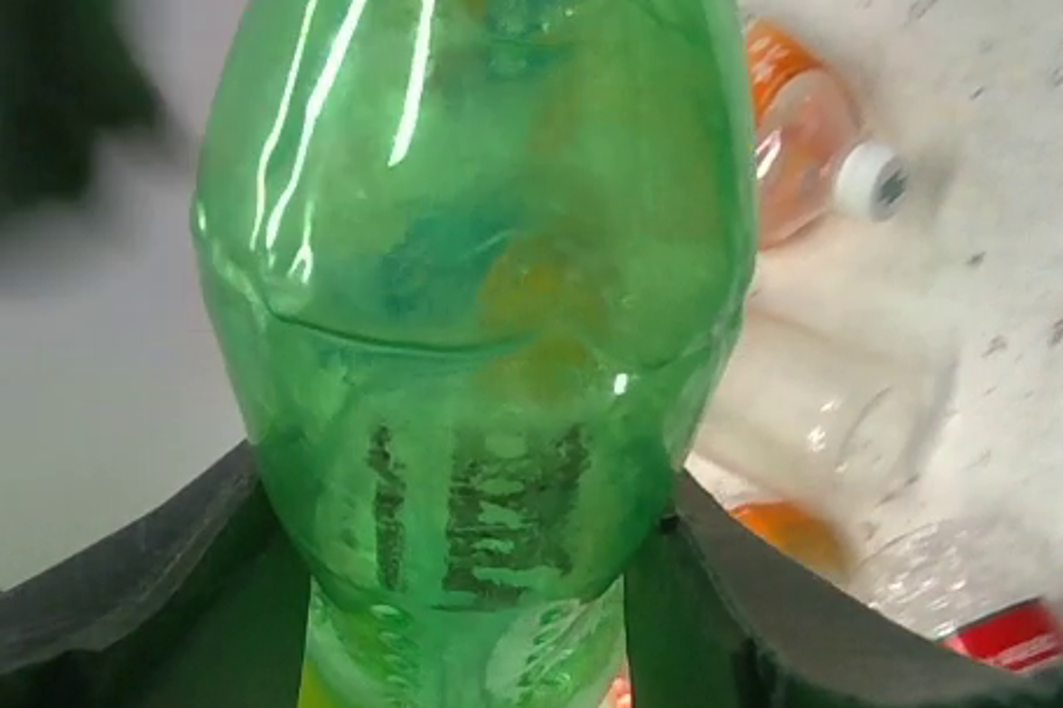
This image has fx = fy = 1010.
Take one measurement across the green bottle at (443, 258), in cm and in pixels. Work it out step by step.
Physical size ≈ 5.4 cm
Edges: (202, 258), (751, 258)
Size in pixels = 751 - 202 = 549 px
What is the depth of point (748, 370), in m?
0.491
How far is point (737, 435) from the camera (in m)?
0.492
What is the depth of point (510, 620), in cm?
11.5
